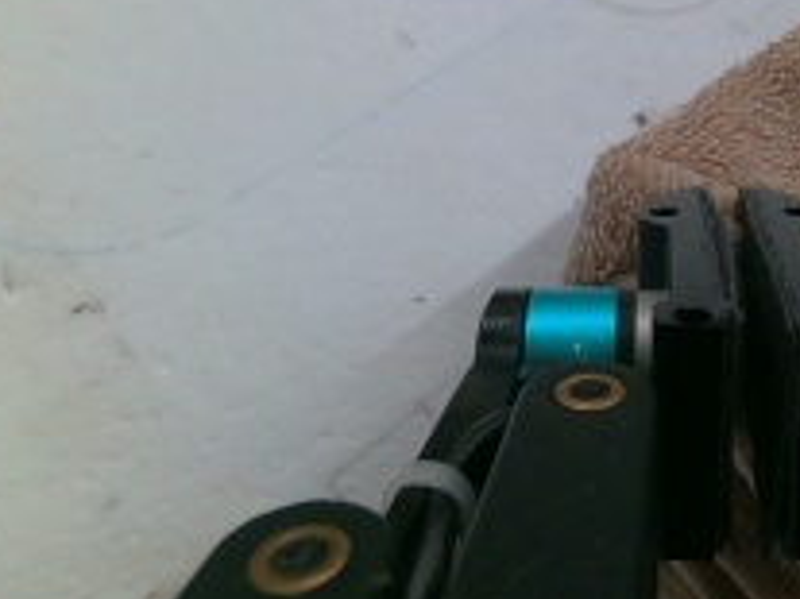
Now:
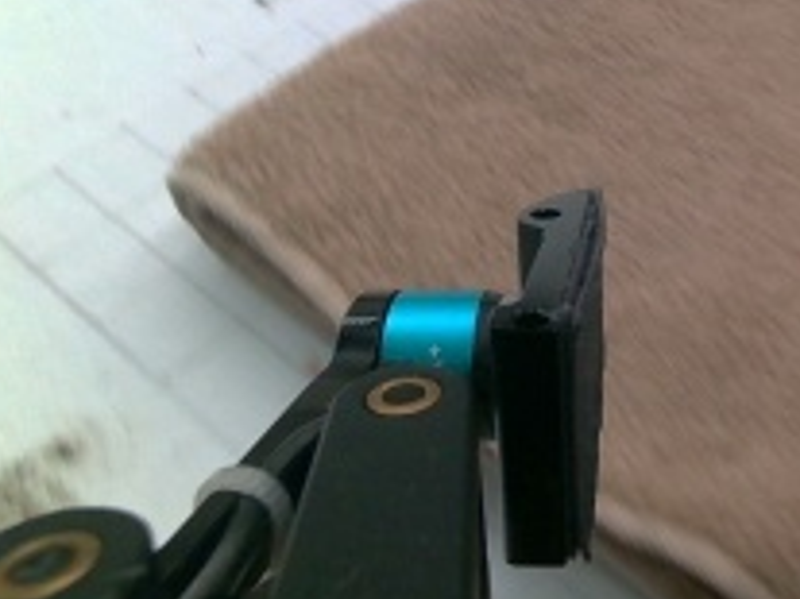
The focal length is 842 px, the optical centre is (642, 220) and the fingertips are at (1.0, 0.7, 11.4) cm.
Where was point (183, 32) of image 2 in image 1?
[545, 159]
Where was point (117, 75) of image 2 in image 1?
[475, 233]
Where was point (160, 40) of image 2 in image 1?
[518, 172]
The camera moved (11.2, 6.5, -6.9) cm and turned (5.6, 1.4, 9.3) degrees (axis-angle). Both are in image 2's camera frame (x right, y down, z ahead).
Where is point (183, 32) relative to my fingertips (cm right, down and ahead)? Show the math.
Match in image 1: (545, 159)
Lens distortion: small
With the camera's turn undone = (545, 159) rotated by (-5.6, -1.4, -9.3) degrees = (522, 259)
Shift in x = 522 - 183 = 339 px
Pixels from centre = 522 - 642 = -120 px
Depth = (focal length * move right - pixels from centre * move ahead) / shift = (842 * 11.2 - (-120) * (-6.9)) / 339 = (9430.4 - 828) / 339 = 8602.4 / 339 = 25.4 cm
Right of the camera ≈ -14.0 cm
Down from the camera ≈ -5.7 cm
From the fingertips = (right, down, depth) - fingertips = (-14.0, -5.7, 25.4) - (1.0, 0.7, 11.4) = (-15.0, -6.4, 14.0) cm
Would the fingertips close on that exact spot? no
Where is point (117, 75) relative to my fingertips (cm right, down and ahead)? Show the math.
Match in image 1: (475, 233)
Lens distortion: small
With the camera's turn undone = (475, 233) rotated by (-5.6, -1.4, -9.3) degrees = (463, 345)
Shift in x = 463 - 117 = 346 px
Pixels from centre = 463 - 642 = -179 px
Depth = (focal length * move right - pixels from centre * move ahead) / shift = (842 * 11.2 - (-179) * (-6.9)) / 346 = (9430.4 - 1235.1) / 346 = 8195.3 / 346 = 23.7 cm
Right of the camera = (x - centre x) * depth / focal length = (117 - 642) * 23.7 / 842 = -14.8 cm
Down from the camera = (y - centre y) * depth / focal length = (75 - 220) * 23.7 / 842 = -4.1 cm
From the fingertips = (right, down, depth) - fingertips = (-14.8, -4.1, 23.7) - (1.0, 0.7, 11.4) = (-15.8, -4.8, 12.3) cm
Would the fingertips close on that exact spot? no
